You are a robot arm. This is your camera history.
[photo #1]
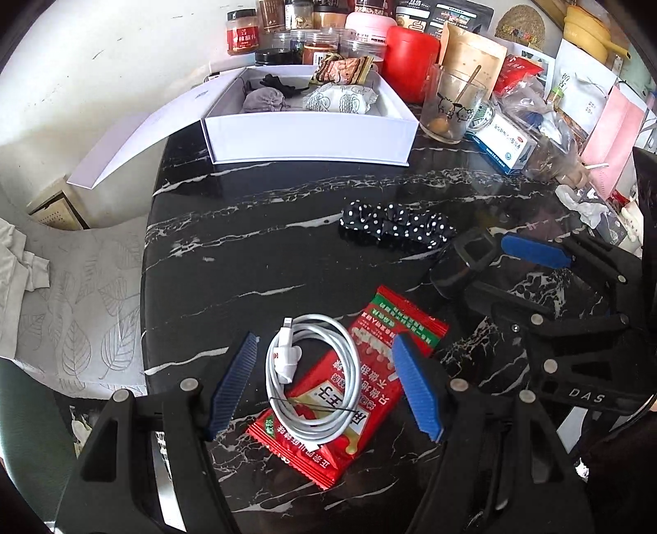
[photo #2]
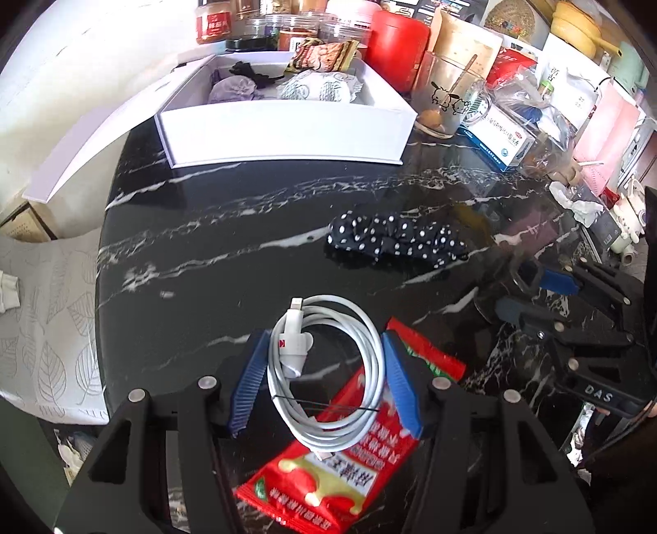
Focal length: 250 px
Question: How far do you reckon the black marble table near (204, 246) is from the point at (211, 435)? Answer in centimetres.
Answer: About 13.3cm.

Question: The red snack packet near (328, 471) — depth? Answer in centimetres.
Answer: About 9.1cm.

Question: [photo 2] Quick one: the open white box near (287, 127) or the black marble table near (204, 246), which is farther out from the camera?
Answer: The open white box.

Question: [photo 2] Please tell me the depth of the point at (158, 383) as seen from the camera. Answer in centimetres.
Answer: About 10.9cm.

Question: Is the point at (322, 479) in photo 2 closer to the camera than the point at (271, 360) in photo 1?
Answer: Yes.

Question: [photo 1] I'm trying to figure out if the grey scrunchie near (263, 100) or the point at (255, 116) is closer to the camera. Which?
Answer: The point at (255, 116).

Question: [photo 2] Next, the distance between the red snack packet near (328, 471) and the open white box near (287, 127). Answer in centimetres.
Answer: About 23.6cm.

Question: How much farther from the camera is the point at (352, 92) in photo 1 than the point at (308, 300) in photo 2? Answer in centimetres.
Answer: 14.8cm.

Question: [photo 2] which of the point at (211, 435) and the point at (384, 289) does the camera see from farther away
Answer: The point at (384, 289).

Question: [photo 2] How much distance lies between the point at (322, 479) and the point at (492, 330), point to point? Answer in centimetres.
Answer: About 15.4cm.

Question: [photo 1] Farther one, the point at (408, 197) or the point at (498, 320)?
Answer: The point at (408, 197).

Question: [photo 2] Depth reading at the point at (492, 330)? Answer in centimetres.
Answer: About 15.5cm.

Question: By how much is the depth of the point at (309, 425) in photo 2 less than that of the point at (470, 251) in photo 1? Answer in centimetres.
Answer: 6.1cm.

